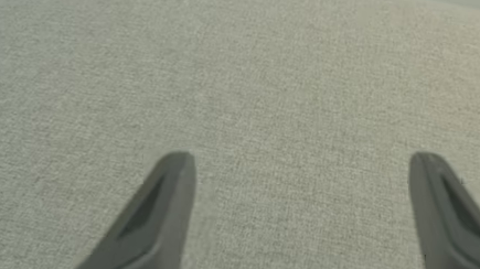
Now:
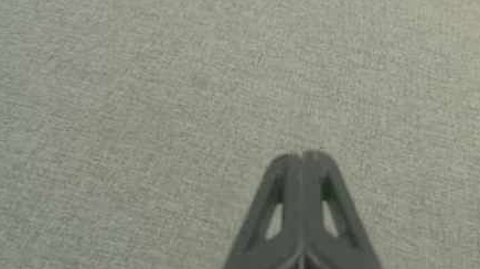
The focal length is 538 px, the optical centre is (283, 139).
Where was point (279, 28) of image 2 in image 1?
[256, 130]
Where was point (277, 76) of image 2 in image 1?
[255, 181]
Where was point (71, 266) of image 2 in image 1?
out of view
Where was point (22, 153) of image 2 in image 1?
out of view
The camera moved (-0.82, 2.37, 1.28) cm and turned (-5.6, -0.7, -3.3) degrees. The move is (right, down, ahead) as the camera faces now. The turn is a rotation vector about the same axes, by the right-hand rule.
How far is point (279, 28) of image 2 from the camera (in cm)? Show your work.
Same point in image 1: (256, 130)
Lens distortion: small
Corrected for the turn = (256, 130) rotated by (5.6, 0.7, 3.3) degrees = (265, 76)
Shift in y = 76 - 28 = 48 px
Pixels from centre = 76 - 139 = -63 px
Depth = (focal length × move down - pixels from centre × move ahead) / shift = (538 × 2.37 - (-63) × 1.28) / 48 = (1275.06 - (-80.64)) / 48 = 1355.7 / 48 = 28.2 cm
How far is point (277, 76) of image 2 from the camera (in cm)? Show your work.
Same point in image 1: (255, 181)
Lens distortion: small
Corrected for the turn = (255, 181) rotated by (5.6, 0.7, 3.3) degrees = (261, 127)
Shift in y = 127 - 76 = 51 px
Pixels from centre = 127 - 139 = -12 px
Depth = (focal length × move down - pixels from centre × move ahead) / shift = (538 × 2.37 - (-12) × 1.28) / 51 = (1275.06 - (-15.36)) / 51 = 1290.42 / 51 = 25.3 cm
